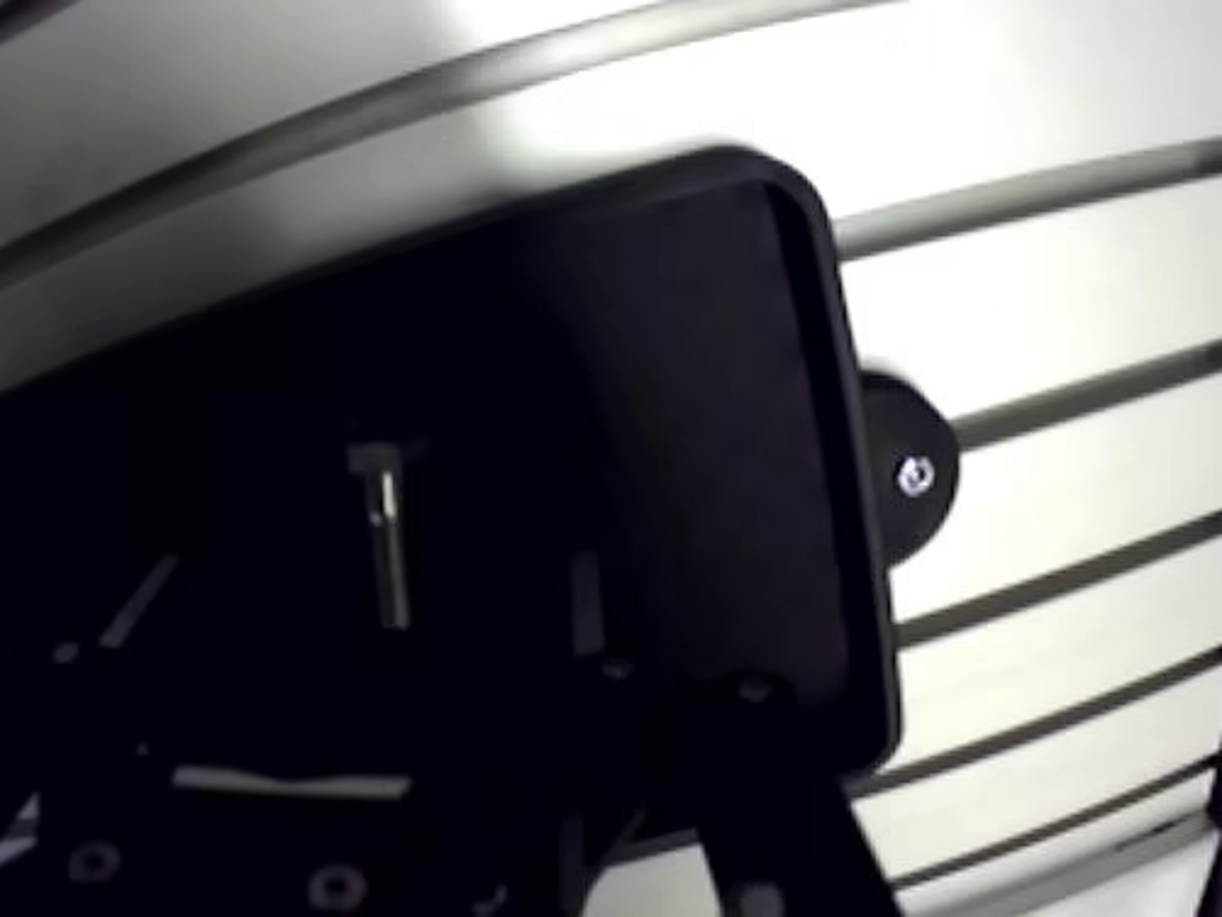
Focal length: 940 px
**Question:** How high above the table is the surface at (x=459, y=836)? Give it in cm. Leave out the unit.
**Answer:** 11.1

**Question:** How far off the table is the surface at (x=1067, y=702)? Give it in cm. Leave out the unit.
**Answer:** 0.0

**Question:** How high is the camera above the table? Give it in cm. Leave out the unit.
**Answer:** 17.9

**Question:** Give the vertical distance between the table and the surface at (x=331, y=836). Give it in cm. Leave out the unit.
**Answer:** 11.3

